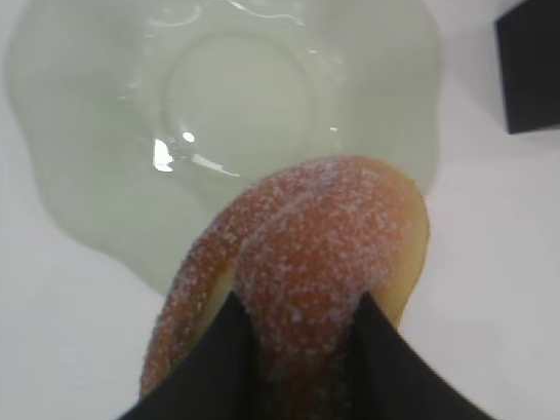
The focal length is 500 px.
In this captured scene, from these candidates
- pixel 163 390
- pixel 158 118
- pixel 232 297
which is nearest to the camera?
pixel 163 390

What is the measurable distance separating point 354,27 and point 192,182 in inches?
5.09

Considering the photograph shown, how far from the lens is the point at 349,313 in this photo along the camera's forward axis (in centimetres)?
10.3

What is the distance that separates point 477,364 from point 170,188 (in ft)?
0.713

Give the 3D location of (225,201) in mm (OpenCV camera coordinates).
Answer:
(-32, -5, 298)

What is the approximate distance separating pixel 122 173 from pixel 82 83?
0.050m

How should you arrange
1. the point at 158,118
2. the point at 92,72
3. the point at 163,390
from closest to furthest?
the point at 163,390 → the point at 92,72 → the point at 158,118

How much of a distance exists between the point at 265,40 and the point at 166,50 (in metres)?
0.058

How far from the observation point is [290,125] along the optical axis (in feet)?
0.993

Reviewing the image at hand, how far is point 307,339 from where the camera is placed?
0.302 feet

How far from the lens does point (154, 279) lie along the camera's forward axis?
0.999 ft

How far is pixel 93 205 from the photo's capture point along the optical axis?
27.0 cm

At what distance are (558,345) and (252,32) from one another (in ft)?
0.889

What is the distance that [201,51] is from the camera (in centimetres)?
29.6

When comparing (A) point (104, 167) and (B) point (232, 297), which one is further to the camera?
(A) point (104, 167)

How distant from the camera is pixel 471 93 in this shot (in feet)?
1.017

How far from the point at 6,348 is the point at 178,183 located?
0.139 m

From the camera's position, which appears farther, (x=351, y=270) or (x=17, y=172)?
(x=17, y=172)

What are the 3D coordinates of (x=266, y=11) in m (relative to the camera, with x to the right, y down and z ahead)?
(-0.008, -0.116, 0.294)

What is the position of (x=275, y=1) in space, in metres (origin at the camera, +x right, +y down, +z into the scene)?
(-0.003, -0.121, 0.291)

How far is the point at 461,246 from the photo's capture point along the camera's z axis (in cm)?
31.4

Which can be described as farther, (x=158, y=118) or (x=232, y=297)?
(x=158, y=118)

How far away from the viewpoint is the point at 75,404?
307 mm
